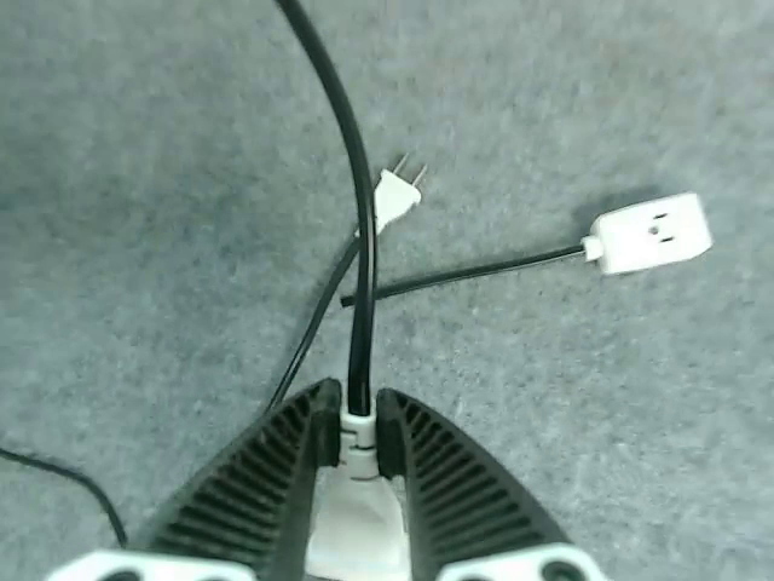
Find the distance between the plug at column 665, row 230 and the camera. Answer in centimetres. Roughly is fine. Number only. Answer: 26
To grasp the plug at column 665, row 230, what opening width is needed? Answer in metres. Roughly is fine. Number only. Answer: 0.03
